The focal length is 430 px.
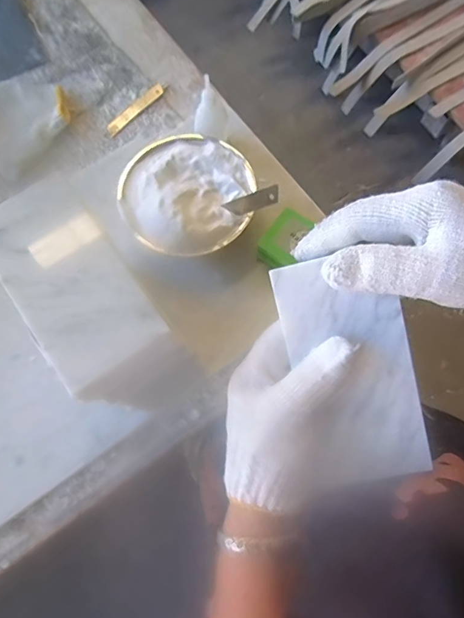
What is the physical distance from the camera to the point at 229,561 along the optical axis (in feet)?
0.88

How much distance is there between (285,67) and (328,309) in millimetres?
1604

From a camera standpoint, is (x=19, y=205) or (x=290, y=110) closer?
(x=19, y=205)

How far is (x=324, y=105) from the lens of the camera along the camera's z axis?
5.299 feet

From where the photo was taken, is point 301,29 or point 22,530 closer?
point 22,530

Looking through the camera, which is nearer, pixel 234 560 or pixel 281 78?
pixel 234 560

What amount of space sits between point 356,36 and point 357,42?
2.3 centimetres

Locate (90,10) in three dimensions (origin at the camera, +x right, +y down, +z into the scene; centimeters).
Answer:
(-19.7, -41.6, 65.2)

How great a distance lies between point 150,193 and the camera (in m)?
0.48

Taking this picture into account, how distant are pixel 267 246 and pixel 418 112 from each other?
4.621 ft

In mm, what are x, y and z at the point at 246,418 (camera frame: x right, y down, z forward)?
(10, 71, 273)

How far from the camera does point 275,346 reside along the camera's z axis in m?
0.29

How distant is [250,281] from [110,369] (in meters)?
0.23

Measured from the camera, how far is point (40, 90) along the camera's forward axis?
584mm

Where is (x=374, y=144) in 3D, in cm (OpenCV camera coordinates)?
(52.5, -60.0, 163.2)

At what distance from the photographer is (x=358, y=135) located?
1.63 meters

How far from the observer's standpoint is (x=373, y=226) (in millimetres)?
260

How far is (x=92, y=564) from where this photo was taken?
0.98 metres

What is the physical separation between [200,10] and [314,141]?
0.59 meters

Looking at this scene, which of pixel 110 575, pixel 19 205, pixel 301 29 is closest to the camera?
pixel 19 205

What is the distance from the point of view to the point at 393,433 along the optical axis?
0.28 metres

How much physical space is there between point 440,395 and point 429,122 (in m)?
1.52

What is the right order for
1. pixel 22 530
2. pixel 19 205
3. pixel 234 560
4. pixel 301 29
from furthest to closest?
pixel 301 29 > pixel 22 530 > pixel 19 205 > pixel 234 560
